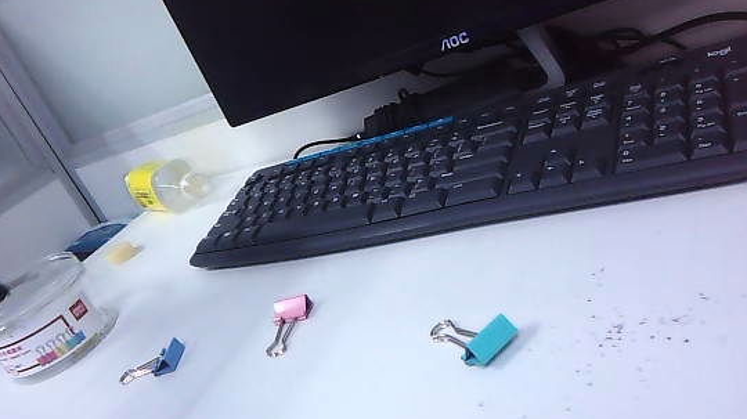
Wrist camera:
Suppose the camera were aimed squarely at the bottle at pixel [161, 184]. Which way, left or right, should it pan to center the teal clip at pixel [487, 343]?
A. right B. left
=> A.
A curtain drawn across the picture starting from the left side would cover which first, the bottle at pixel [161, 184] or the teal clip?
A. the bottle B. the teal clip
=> A.
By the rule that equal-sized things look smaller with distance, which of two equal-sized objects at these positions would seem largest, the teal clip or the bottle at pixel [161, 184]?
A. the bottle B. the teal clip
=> B.
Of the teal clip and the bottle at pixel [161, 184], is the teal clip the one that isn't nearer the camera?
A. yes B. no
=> B.
